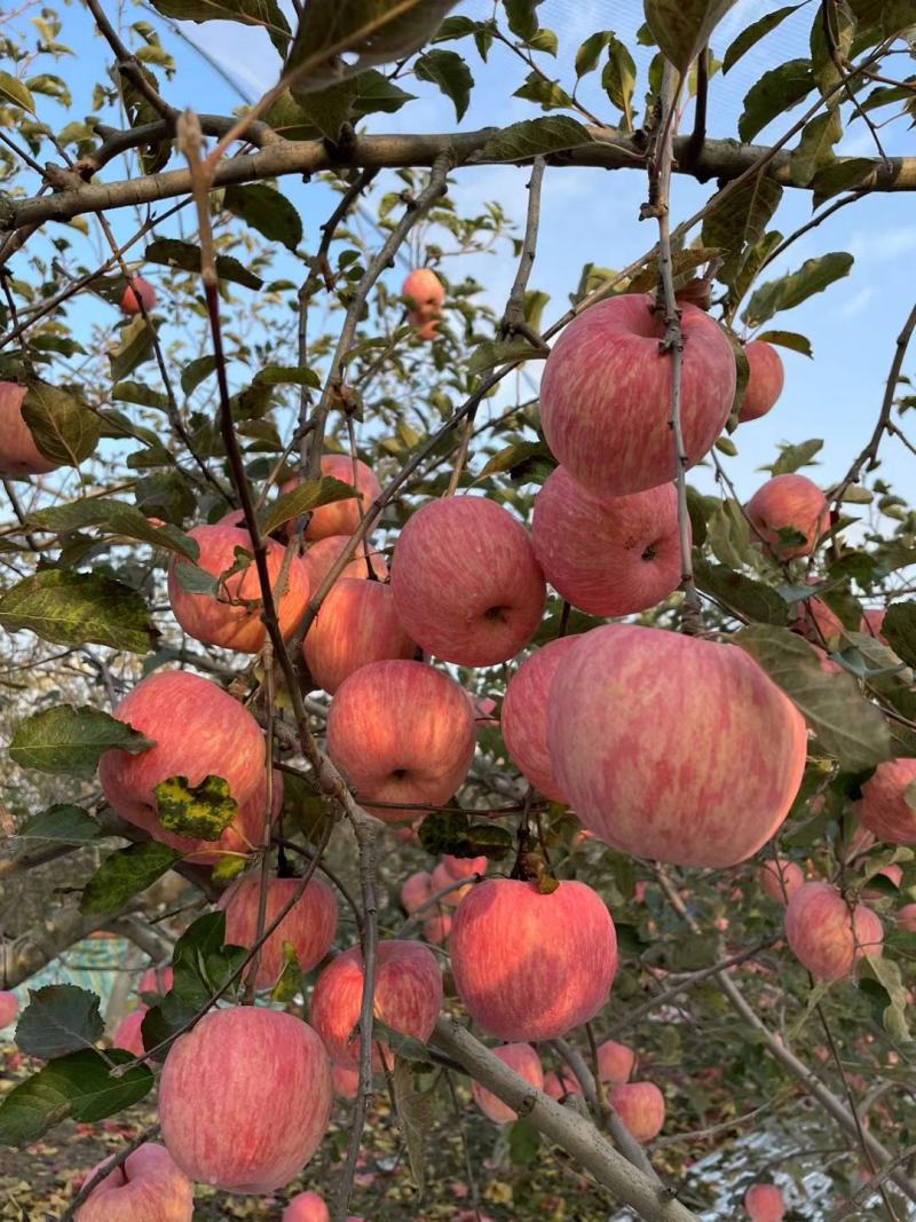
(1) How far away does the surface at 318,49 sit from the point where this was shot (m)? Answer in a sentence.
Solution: The depth is 0.360m.
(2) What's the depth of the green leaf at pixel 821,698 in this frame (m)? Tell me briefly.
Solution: 0.418m or so.
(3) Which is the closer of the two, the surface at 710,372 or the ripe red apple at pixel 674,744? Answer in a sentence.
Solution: The ripe red apple at pixel 674,744 is closest.
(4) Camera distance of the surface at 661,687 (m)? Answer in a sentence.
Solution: The surface at 661,687 sits about 0.450m away.
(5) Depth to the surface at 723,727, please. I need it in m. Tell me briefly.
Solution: 0.451m from the camera.
